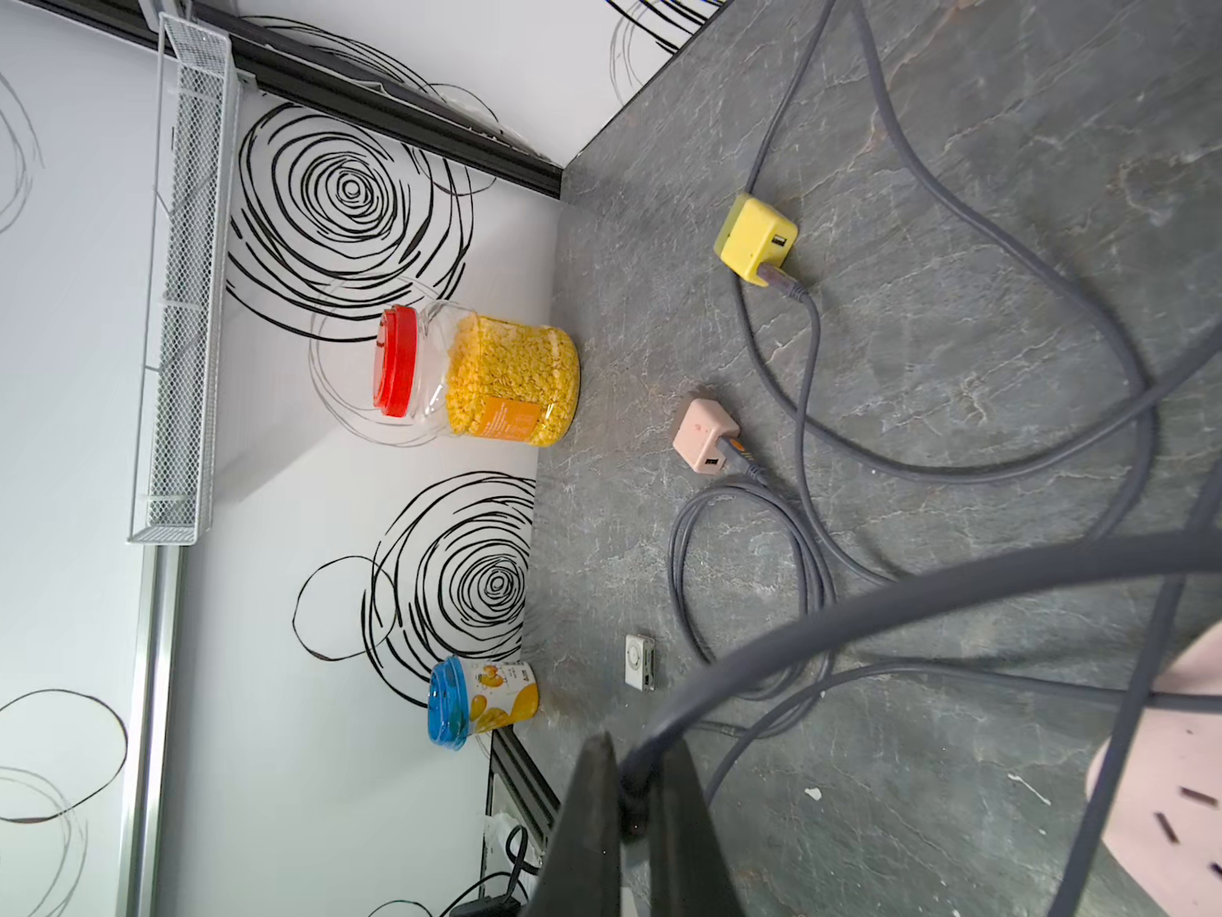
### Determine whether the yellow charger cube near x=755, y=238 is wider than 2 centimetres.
yes

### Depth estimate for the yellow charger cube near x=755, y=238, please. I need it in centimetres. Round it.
It's about 34 centimetres away.

